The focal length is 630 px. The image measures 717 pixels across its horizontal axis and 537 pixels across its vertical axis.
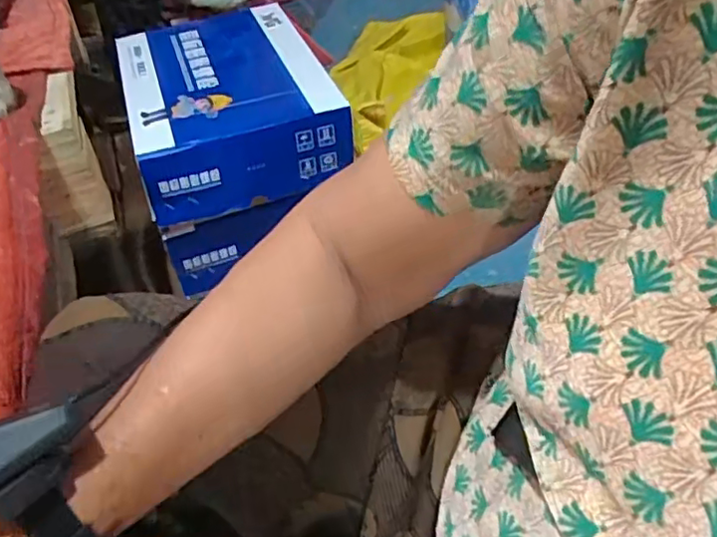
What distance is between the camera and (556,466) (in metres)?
0.298

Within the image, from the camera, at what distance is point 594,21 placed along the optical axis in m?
0.239

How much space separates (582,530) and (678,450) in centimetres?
5.9

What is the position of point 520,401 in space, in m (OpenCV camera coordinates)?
(0.080, 0.066, 0.319)

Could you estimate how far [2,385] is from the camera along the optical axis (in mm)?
414

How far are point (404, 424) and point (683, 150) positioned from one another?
0.833ft

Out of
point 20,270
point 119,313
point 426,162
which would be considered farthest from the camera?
point 20,270

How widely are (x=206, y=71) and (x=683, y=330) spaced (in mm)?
837

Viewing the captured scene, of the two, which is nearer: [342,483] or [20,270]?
[342,483]

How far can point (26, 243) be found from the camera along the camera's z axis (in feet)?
1.757

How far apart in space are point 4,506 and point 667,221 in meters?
0.306

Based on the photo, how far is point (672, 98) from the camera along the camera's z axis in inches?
9.14

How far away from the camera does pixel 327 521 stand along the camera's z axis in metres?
0.458

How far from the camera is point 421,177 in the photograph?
30.6 centimetres

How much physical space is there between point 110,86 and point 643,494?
1.658 meters

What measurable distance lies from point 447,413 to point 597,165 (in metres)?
0.218

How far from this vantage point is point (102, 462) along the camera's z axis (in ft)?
0.993

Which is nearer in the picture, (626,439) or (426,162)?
(626,439)

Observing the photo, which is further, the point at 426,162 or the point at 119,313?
the point at 119,313

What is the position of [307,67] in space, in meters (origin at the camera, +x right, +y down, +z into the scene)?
(-0.088, -0.341, 1.064)

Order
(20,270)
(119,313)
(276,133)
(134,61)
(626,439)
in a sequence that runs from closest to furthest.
(626,439)
(119,313)
(20,270)
(276,133)
(134,61)

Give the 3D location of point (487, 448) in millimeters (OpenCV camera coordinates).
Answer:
(74, 105, 371)

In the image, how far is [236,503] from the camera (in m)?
0.424
